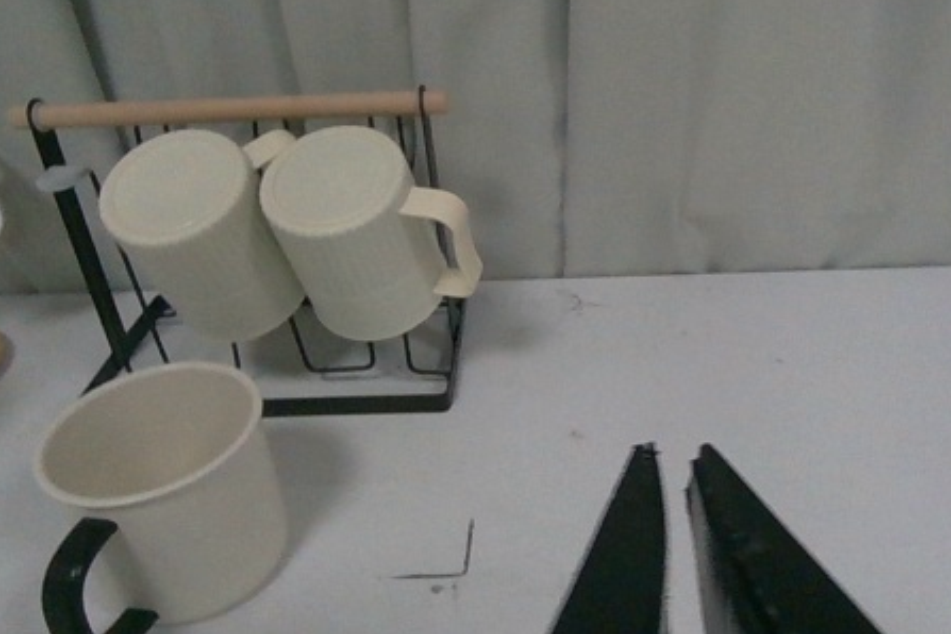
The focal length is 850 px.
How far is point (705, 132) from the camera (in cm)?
56.0
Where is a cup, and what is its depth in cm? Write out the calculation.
Pixel: (158, 464)
Opposite edges: (125, 378), (176, 622)
Apparent size = √((176 - 125)² + (622 - 378)²) = 249 px
Physical size ≈ 11.4 cm
Depth = focal length · physical size / apparent size = 850 · 11.4 / 249 = 38.9 cm
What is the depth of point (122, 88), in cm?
53.8
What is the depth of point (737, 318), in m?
0.592
